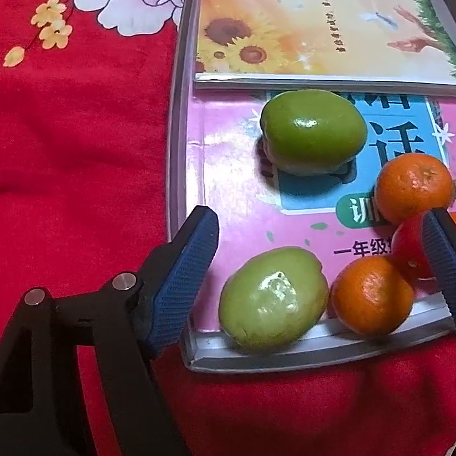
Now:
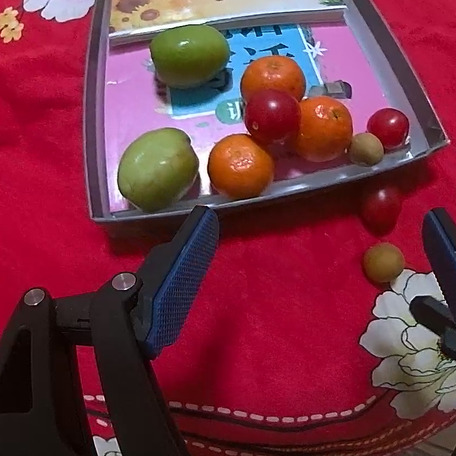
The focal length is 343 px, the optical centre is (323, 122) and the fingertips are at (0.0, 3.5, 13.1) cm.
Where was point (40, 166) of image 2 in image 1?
[82, 241]
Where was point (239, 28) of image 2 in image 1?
[363, 93]
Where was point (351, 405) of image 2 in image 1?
out of view
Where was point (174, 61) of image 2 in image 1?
[296, 145]
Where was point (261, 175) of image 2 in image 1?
[399, 309]
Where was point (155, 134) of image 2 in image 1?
[281, 258]
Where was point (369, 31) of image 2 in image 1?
out of view
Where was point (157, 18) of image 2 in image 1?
[263, 62]
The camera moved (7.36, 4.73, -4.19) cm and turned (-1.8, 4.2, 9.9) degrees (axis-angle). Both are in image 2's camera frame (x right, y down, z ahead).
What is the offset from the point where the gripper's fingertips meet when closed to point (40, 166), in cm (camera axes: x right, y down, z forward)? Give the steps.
Match in image 1: (82, 241)
Lens distortion: too large to triangulate
Estimated depth ≈ 16.9 cm
Right of the camera ≈ -18.9 cm
Down from the camera ≈ 2.9 cm
Offset = (right, down, depth) - fingertips = (-18.9, 2.9, 16.9) - (0.0, 3.5, 13.1) = (-18.9, -0.6, 3.8) cm
Between the fingers? no
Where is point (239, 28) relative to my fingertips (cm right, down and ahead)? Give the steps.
Match in image 1: (363, 93)
Lens distortion: small
Corrected for the turn = (363, 93) rotated by (1.8, -4.2, -9.9) degrees = (331, 78)
Disparity in x = 331 - 239 = 92 px
Pixels from centre = 331 - 323 = 8 px
Depth = (focal length · move right - pixels from centre · move ahead) / disparity = (343 · 7.36 - 8 · (-4.19)) / 92 = (2524.48 - (-33.52)) / 92 = 2558 / 92 = 27.8 cm
Right of the camera ≈ -7.1 cm
Down from the camera ≈ -8.0 cm
Offset = (right, down, depth) - fingertips = (-7.1, -8.0, 27.8) - (0.0, 3.5, 13.1) = (-7.1, -11.5, 14.7) cm
Between the fingers? no
